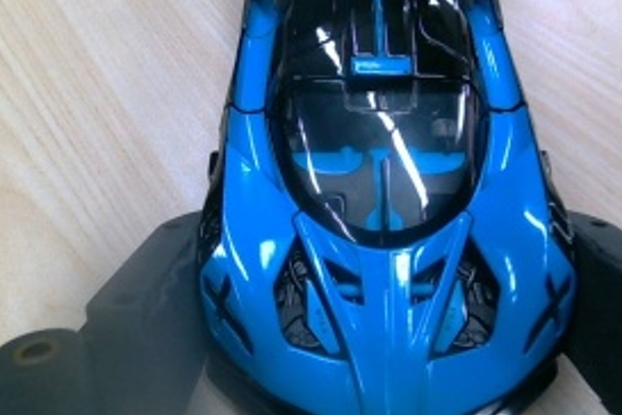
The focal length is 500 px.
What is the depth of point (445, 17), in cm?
10.5
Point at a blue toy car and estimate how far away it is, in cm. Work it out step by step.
Pixel: (386, 286)
Endpoints: (208, 198), (557, 198)
Apparent size = 557 - 208 = 349 px
True size ≈ 5.8 cm
Distance from the camera = focal length · true size / apparent size = 500 · 5.8 / 349 = 8.3 cm
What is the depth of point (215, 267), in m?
0.08
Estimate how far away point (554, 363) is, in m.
0.08
